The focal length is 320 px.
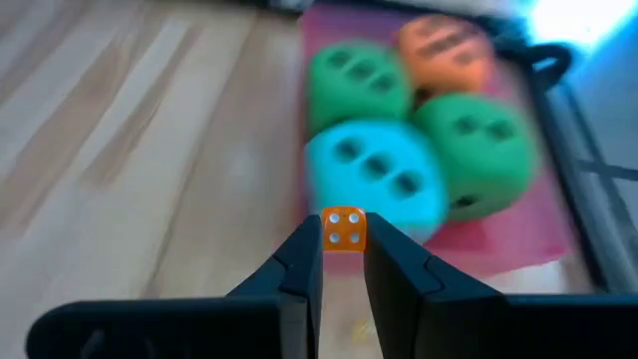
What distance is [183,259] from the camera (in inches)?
9.53

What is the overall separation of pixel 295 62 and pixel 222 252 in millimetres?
237

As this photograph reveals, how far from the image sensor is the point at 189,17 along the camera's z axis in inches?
15.77

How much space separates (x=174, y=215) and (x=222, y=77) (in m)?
0.17

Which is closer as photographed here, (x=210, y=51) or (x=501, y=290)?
(x=501, y=290)

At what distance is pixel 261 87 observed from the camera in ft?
1.15

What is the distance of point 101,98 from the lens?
31.3 cm

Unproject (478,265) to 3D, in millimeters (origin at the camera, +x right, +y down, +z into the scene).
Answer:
(135, 74, 270)

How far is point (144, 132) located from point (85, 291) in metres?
0.14

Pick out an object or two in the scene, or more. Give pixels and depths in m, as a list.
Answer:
- tiny orange die (342,230): 0.100 m

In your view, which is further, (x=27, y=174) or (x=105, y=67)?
(x=105, y=67)

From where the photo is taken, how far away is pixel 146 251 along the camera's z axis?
241 mm

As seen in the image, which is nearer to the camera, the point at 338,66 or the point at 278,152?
the point at 338,66

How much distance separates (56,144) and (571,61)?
581 mm

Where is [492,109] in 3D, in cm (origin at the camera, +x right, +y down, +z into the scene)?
(13.8, -5.3, 25.3)

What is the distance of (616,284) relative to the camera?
26.1 centimetres

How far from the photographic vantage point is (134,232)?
24.8cm

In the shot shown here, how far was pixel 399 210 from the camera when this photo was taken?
19.5 centimetres
